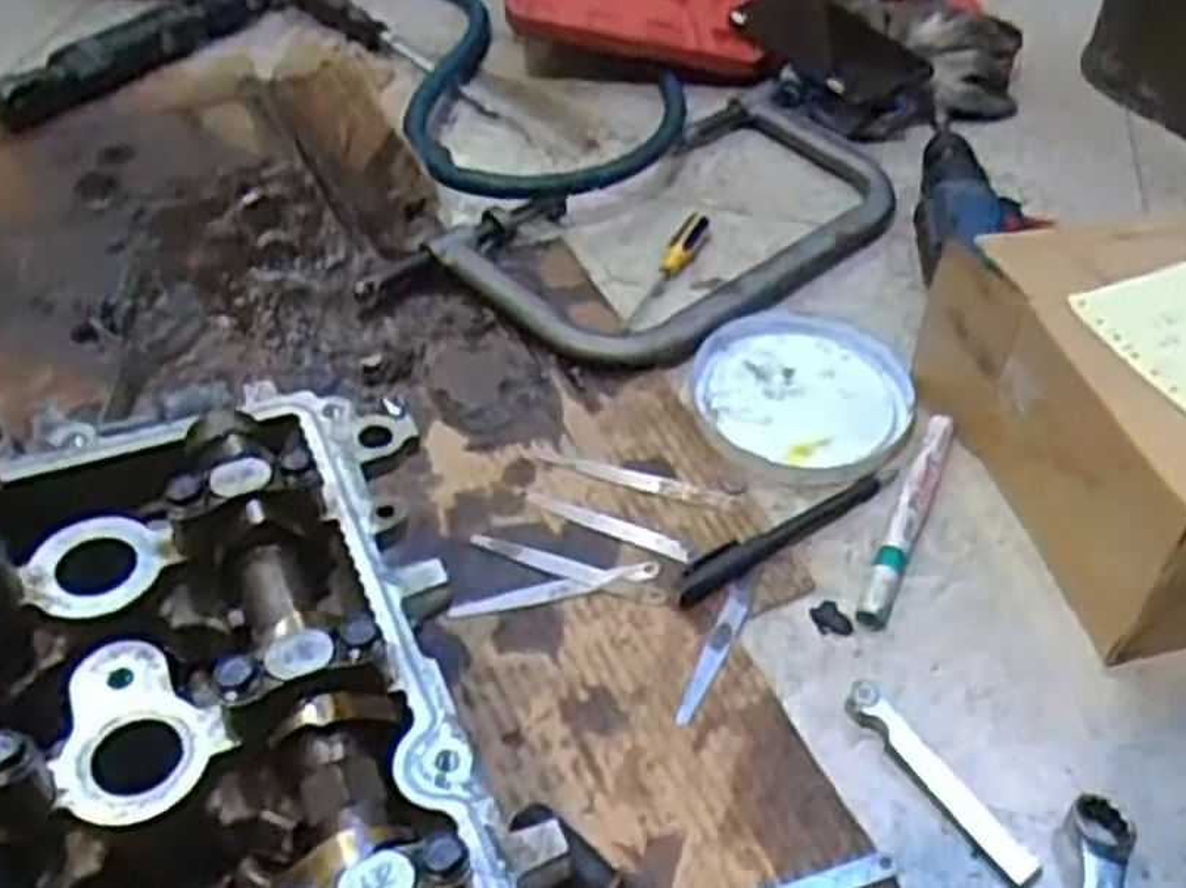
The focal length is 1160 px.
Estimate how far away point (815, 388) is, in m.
0.641
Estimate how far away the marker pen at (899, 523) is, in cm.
58.3
